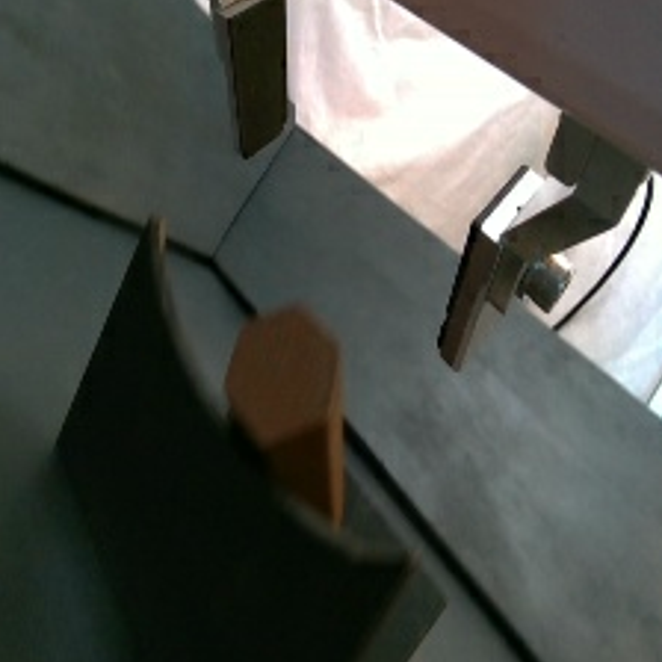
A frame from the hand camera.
The estimated depth of pixel x=175, y=252 from the camera is 43.1 centimeters.
Weighing pixel x=495, y=518 against pixel x=536, y=394 for camera distance, the nearer is pixel x=495, y=518.
Looking through the camera, pixel x=388, y=299 is about 43.2 centimeters away.
The camera is separated from pixel x=610, y=367 by 47.7 centimeters.
Measured in 3D, the distance from pixel x=364, y=164 to pixel x=610, y=367 is 34.5 centimeters.
